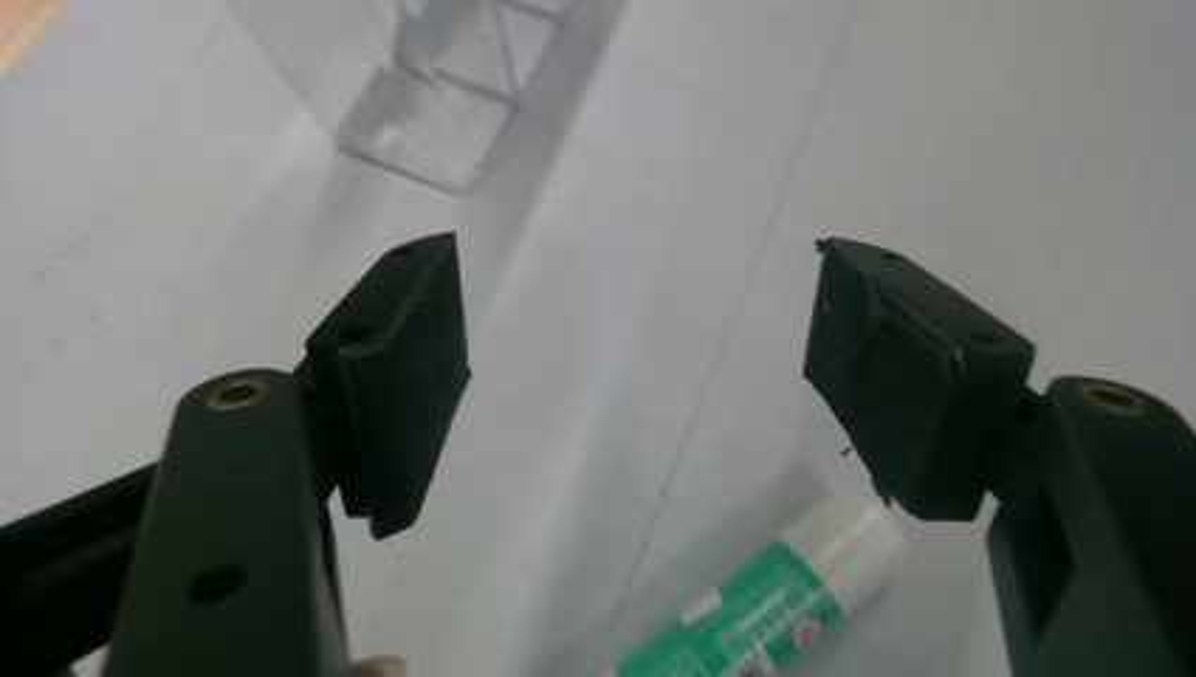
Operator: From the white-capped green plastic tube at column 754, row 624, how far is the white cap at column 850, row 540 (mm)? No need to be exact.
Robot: 33 mm
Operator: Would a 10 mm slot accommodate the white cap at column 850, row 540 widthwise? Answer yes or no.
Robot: no
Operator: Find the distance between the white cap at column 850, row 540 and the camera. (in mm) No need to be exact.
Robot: 159 mm
